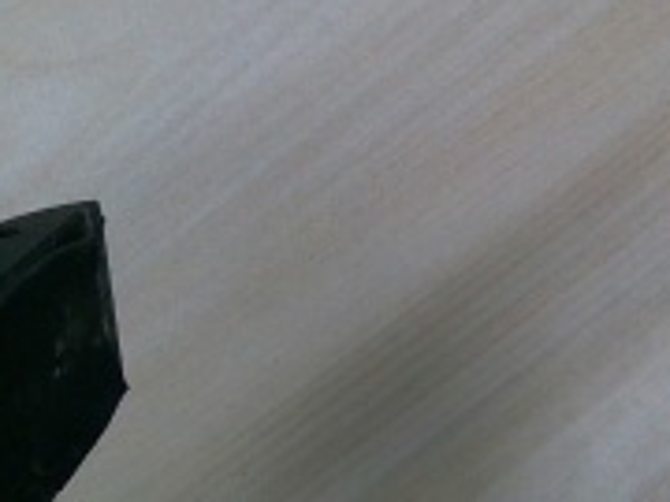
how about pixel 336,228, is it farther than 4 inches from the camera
yep

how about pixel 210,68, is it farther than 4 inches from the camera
yep

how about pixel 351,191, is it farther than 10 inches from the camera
nope

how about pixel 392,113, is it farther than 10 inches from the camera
nope

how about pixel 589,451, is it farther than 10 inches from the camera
nope

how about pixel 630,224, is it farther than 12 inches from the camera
nope

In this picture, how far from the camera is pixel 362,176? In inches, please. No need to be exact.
6 inches

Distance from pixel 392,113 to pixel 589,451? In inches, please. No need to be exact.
3 inches

